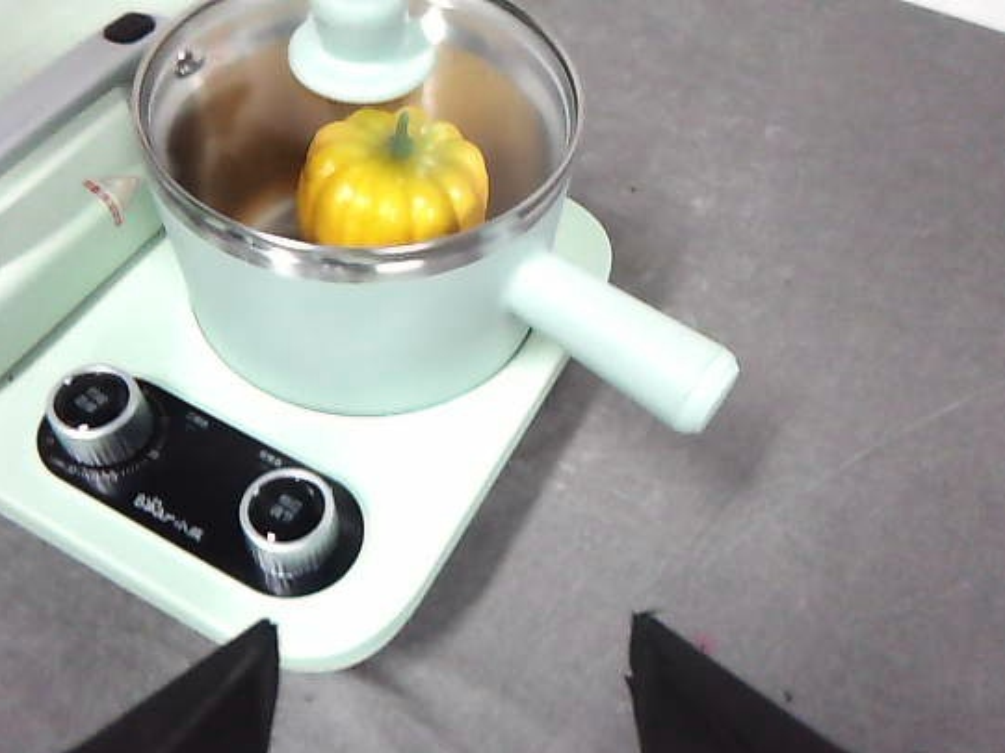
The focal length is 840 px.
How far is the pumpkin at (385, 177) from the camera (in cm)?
34.7
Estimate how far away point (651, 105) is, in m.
0.54
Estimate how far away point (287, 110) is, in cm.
35.4
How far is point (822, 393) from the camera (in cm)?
42.3
